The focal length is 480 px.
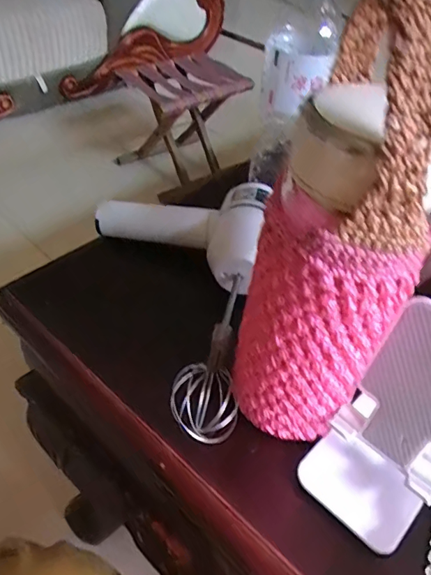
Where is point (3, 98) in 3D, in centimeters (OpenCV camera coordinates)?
(-77.7, -69.3, 174.4)

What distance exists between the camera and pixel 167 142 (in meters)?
1.542

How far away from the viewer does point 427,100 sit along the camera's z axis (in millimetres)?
164

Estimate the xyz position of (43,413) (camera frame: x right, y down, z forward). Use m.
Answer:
(-0.177, 0.130, 0.496)

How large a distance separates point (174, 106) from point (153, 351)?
984 millimetres

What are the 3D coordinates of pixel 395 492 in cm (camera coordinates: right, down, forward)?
(10.8, 12.2, 29.2)

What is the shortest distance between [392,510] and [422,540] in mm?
20

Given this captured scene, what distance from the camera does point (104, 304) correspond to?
47.5 centimetres

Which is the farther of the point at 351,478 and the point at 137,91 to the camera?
the point at 137,91

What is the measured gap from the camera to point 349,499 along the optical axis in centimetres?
28.7

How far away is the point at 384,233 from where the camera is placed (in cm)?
19.4

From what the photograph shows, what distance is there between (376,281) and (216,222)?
0.695 feet

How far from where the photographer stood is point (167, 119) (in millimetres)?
1396

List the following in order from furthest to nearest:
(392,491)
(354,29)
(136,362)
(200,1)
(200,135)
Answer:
(200,1) → (200,135) → (136,362) → (392,491) → (354,29)

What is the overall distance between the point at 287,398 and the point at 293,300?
7.7 cm

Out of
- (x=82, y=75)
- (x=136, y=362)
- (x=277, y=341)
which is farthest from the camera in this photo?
(x=82, y=75)

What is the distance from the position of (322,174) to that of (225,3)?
8.324 feet

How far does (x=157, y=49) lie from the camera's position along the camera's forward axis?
2.007 meters

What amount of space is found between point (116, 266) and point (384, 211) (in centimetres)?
31.4

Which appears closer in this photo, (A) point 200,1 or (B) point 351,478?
(B) point 351,478

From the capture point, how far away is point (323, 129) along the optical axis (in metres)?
0.197

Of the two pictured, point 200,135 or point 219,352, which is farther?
point 200,135

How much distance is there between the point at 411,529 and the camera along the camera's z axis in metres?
0.278
